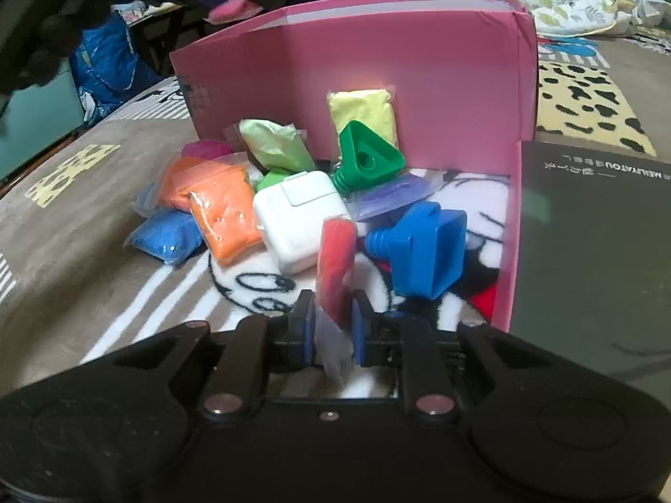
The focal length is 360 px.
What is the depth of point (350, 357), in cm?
12.9
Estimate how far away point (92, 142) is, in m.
0.484
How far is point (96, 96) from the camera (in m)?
1.030
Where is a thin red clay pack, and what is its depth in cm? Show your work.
Pixel: (336, 261)
Edge pixels: (317, 270), (351, 274)
Size in pixels = sqrt((351 - 317)^2 + (274 - 270)^2) = 34 px
True size: about 1.3 cm
Distance = focal length * true size / size in pixels = 360 * 1.3 / 34 = 13.8 cm
